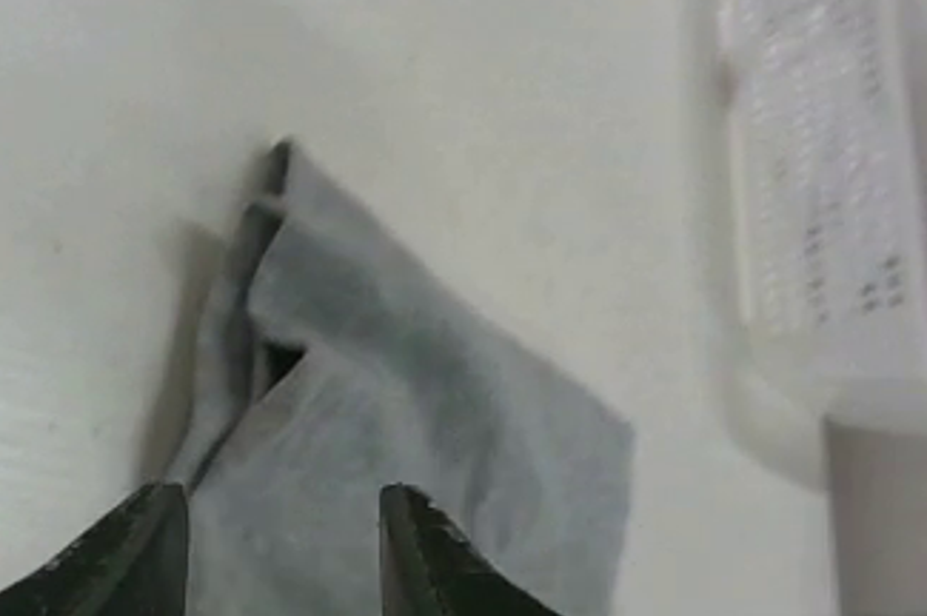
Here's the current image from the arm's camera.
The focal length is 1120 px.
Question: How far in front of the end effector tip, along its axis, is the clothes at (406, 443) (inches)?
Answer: Still 4.8 in.

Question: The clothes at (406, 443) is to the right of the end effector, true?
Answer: yes

